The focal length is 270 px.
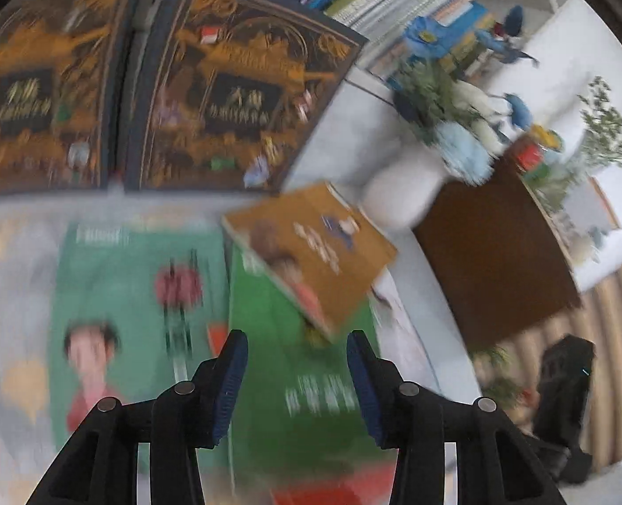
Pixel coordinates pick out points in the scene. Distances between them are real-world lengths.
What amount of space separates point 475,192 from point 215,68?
0.422m

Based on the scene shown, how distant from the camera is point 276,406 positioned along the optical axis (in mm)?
191

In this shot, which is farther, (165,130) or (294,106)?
(294,106)

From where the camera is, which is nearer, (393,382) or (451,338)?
(393,382)

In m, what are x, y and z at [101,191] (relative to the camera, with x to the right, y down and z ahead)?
(-0.224, -0.070, 0.223)

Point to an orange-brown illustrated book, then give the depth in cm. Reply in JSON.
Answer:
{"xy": [320, 255], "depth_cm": 31.3}

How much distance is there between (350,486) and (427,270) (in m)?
0.379

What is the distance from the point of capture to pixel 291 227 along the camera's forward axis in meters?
0.314

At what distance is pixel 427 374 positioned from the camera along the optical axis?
1.037 ft

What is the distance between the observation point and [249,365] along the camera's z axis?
20.1 centimetres

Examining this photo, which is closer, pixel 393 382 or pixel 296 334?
pixel 393 382

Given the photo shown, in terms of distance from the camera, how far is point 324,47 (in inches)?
8.10

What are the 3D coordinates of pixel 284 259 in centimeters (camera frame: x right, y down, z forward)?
(-2.7, 0.7, 28.0)

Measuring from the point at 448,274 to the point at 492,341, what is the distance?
148 millimetres

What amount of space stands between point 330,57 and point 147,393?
0.336 m

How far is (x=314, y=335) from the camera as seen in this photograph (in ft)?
0.804

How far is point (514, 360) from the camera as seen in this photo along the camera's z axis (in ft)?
4.100

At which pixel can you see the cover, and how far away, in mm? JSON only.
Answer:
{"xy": [121, 326], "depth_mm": 171}

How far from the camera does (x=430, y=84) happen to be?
0.914 feet
